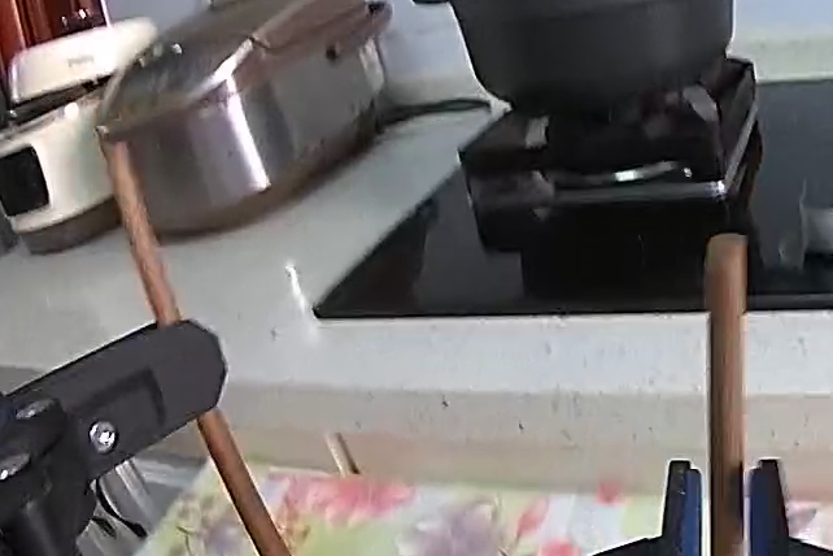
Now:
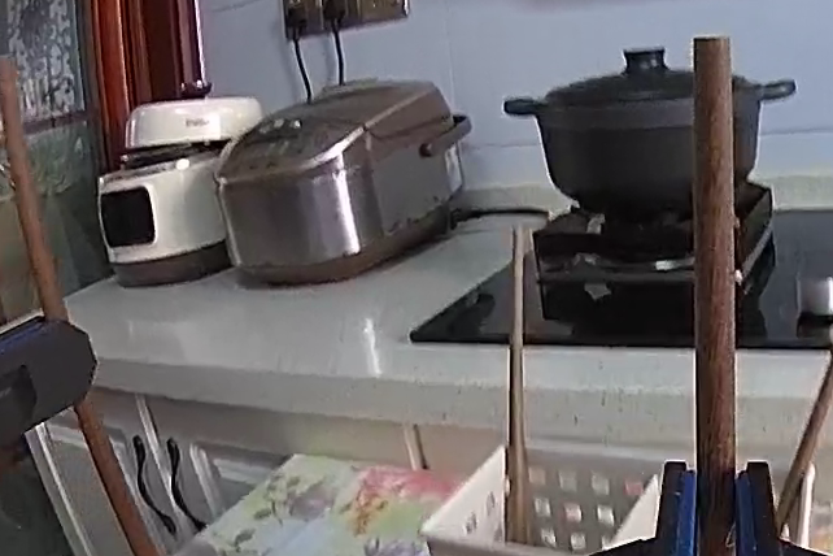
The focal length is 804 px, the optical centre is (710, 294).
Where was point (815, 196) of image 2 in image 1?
[804, 64]
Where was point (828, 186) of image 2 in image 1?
[819, 51]
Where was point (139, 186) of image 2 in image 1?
[26, 144]
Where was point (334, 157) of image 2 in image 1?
[221, 82]
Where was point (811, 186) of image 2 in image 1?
[799, 52]
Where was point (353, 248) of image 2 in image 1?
[261, 184]
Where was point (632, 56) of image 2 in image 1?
out of view
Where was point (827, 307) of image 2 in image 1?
out of view
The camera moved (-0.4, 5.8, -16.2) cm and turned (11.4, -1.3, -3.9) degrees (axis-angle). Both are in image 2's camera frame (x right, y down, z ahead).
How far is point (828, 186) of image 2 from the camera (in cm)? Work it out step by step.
Match in image 1: (819, 51)
Lens distortion: too large to triangulate
Depth by eye ≈ 106.4 cm
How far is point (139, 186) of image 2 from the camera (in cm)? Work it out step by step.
Match in image 1: (26, 144)
Lens distortion: too large to triangulate
Depth by eye ≈ 88.4 cm
